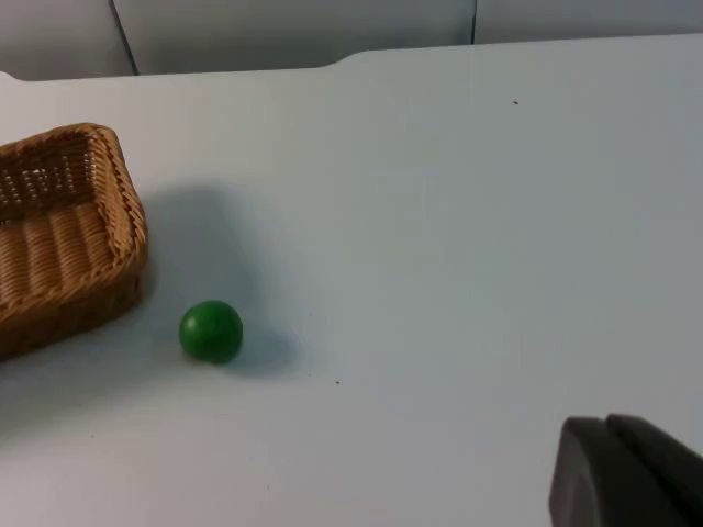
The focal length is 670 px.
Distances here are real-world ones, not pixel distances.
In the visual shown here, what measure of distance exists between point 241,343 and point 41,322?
0.139 meters

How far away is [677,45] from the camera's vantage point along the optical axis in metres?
0.718

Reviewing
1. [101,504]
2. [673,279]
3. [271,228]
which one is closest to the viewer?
[101,504]

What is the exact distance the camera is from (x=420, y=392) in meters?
0.454

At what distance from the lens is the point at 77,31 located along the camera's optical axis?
0.797m

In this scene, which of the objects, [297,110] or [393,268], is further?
[297,110]

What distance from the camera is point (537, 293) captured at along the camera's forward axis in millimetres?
504

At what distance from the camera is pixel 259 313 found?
51.3cm

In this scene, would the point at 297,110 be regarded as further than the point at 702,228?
Yes

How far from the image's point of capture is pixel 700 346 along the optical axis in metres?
0.461

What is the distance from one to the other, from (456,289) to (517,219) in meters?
0.095

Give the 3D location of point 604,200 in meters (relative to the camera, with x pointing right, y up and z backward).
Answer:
(0.214, 0.069, -0.566)

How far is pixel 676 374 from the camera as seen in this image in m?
0.448

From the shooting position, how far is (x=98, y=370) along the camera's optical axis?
488mm

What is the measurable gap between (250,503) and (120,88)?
0.522m

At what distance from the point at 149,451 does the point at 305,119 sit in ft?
1.239

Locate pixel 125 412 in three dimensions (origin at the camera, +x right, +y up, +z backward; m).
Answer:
(-0.154, -0.089, -0.463)

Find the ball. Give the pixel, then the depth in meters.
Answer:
[211, 331], 0.457 meters
